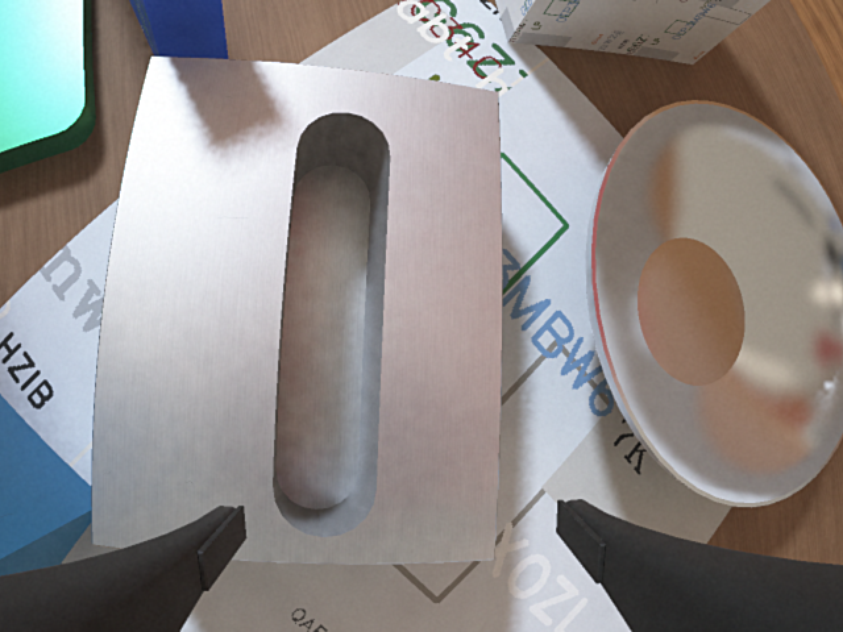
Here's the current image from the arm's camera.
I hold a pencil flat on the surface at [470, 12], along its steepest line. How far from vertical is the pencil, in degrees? 90
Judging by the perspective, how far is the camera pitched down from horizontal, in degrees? 74
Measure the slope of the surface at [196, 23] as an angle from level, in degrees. 90
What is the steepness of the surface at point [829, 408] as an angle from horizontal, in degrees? 57
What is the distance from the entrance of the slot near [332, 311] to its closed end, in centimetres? 4.4
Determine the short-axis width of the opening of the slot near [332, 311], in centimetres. 3.1
